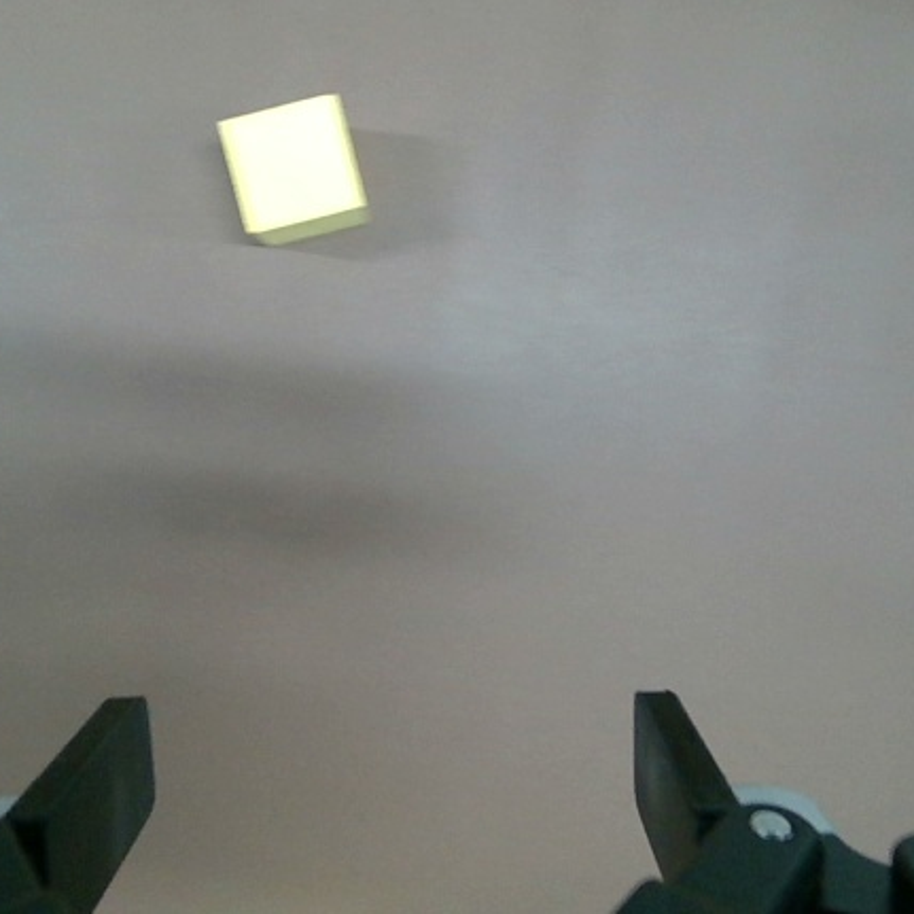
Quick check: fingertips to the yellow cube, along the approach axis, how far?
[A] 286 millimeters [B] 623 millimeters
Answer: [A]
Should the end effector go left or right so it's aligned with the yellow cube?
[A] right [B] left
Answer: [B]
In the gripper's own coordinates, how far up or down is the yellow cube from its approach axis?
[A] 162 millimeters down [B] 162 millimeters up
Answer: [B]
